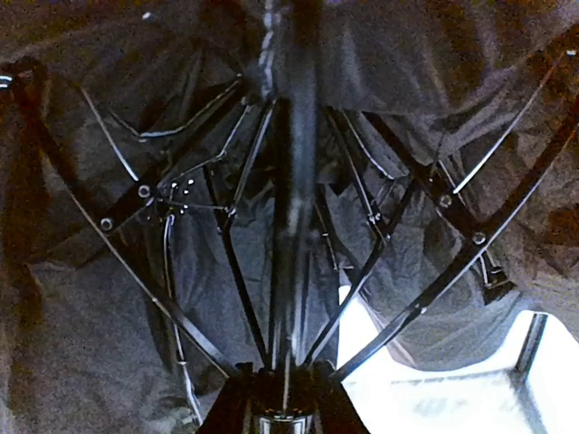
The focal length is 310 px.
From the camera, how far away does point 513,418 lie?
373 millimetres

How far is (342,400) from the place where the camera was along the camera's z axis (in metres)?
0.07

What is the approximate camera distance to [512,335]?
0.48 metres

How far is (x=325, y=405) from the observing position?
67mm

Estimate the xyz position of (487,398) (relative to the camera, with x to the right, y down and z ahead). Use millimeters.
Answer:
(400, 350, 437)

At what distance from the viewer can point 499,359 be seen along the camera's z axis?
1.641ft

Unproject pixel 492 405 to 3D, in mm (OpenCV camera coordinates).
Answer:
(401, 356, 417)

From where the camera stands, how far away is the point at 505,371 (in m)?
0.50

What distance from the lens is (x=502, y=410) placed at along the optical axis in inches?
15.70

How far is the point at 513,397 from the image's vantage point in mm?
419

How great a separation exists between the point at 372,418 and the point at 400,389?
9.9cm

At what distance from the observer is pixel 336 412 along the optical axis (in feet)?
0.21

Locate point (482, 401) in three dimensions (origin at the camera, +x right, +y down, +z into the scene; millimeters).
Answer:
(386, 353, 433)
